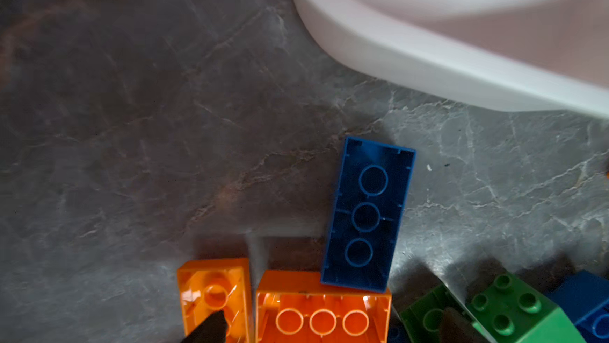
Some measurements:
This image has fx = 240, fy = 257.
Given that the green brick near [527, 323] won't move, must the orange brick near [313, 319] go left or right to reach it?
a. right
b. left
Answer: a
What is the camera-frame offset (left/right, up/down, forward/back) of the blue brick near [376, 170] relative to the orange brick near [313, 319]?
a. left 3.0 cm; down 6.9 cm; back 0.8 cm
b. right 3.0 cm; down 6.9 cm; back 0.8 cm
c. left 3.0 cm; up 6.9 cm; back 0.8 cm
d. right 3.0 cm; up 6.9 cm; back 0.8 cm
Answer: d
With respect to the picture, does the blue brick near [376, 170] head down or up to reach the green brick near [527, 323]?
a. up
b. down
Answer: b
